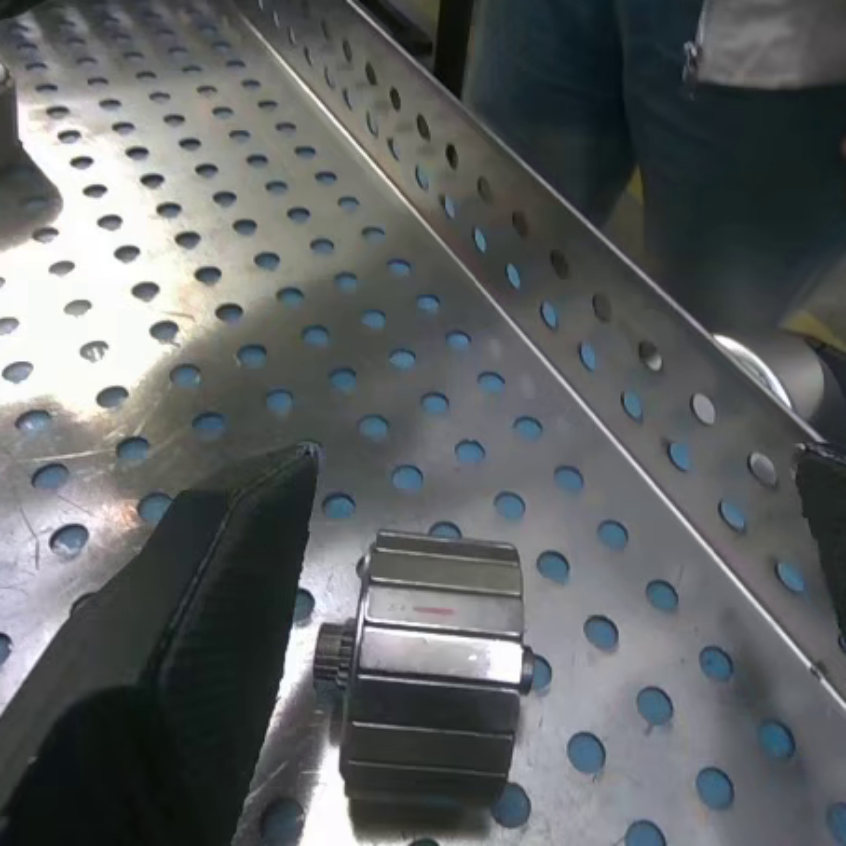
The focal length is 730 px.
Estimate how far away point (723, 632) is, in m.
0.135
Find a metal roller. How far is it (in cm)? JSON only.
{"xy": [431, 664], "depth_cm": 10.2}
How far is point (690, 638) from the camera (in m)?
0.135
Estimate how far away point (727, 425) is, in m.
0.144
